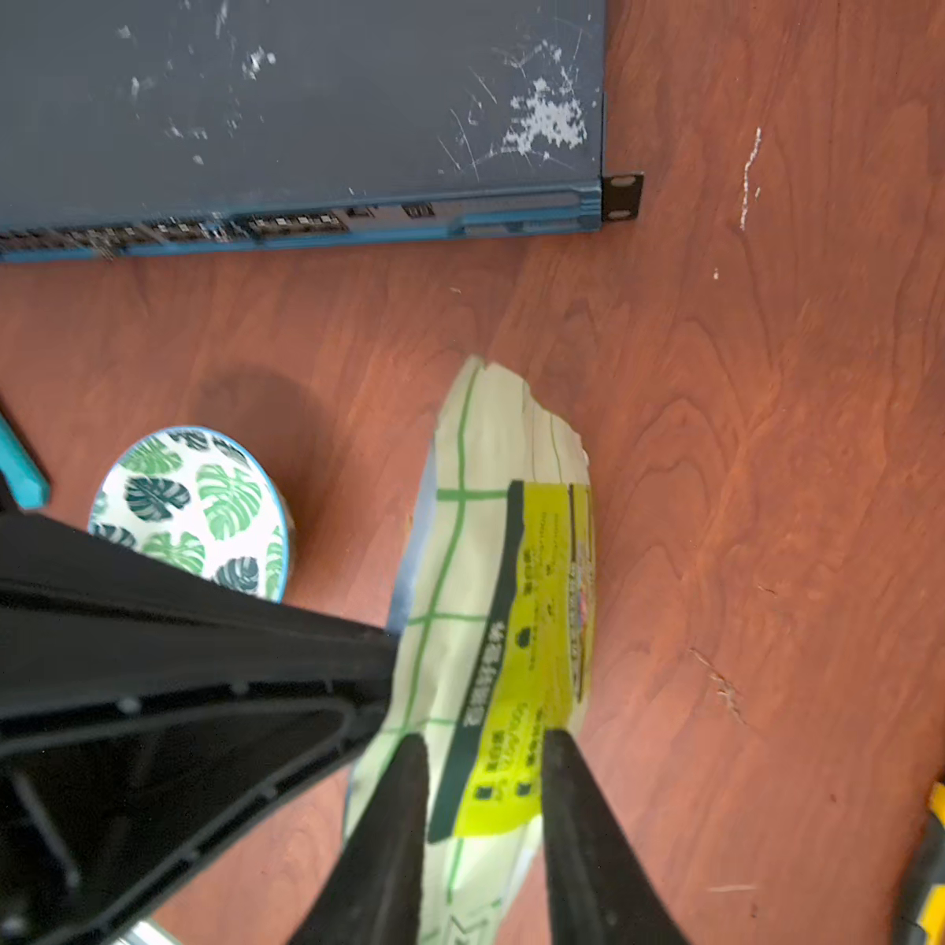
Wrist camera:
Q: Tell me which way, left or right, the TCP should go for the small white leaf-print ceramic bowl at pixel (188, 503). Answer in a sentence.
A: To grasp the small white leaf-print ceramic bowl at pixel (188, 503), the jaws have to slide left.
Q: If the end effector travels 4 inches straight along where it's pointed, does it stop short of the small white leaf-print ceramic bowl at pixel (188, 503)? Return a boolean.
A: True
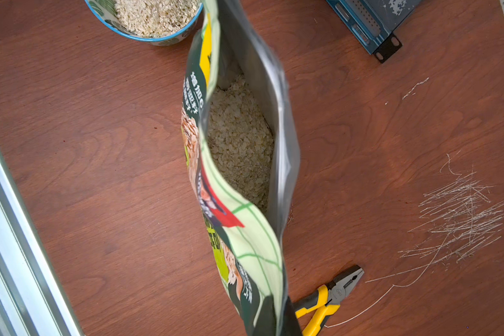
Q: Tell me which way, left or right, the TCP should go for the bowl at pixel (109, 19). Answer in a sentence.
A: To grasp the bowl at pixel (109, 19), the jaws have to slide left.
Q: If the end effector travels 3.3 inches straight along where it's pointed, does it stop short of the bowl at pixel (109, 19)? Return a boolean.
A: True
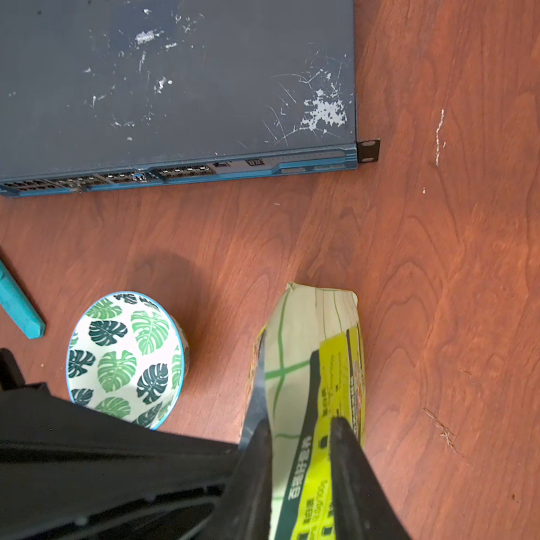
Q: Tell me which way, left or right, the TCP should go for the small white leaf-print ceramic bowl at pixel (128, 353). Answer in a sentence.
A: To grasp the small white leaf-print ceramic bowl at pixel (128, 353), the jaws have to slide left.
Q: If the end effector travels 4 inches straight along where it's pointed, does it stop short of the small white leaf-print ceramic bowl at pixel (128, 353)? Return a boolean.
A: True
